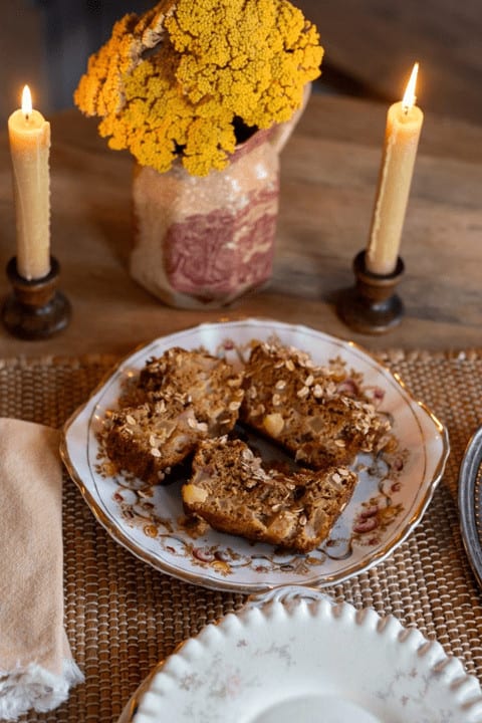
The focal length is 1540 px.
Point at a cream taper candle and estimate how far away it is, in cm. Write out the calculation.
Location: (394, 182)
Edges: (380, 274), (416, 63)
Span in pixels = sqrt((416 - 380)^2 + (274 - 63)^2) = 214 px
Physical span: about 14.1 cm
Distance from the camera = focal length * physical span / span in pixels = 1540 * 14.1 / 214 = 101.5 cm
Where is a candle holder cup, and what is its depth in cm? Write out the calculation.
Location: (372, 299)
Edges: (366, 332), (399, 256)
Span in pixels = sqrt((399 - 366)^2 + (332 - 256)^2) = 83 px
Physical span: about 5.9 cm
Distance from the camera = focal length * physical span / span in pixels = 1540 * 5.9 / 83 = 109.5 cm
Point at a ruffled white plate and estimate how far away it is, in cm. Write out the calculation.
Location: (239, 557)
Edges: (76, 482), (441, 473)
Span in pixels = sqrt((441 - 76)^2 + (482 - 473)^2) = 365 px
Physical span: about 22.3 cm
Distance from the camera = focal length * physical span / span in pixels = 1540 * 22.3 / 365 = 94.1 cm
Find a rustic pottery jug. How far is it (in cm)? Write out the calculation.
Location: (210, 225)
Edges: (152, 291), (308, 86)
Span in pixels = sqrt((308 - 152)^2 + (291 - 86)^2) = 258 px
Physical span: about 17.6 cm
Distance from the camera = focal length * physical span / span in pixels = 1540 * 17.6 / 258 = 105.1 cm
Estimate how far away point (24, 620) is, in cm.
87.4
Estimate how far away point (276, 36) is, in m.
0.956
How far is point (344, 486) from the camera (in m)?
0.921
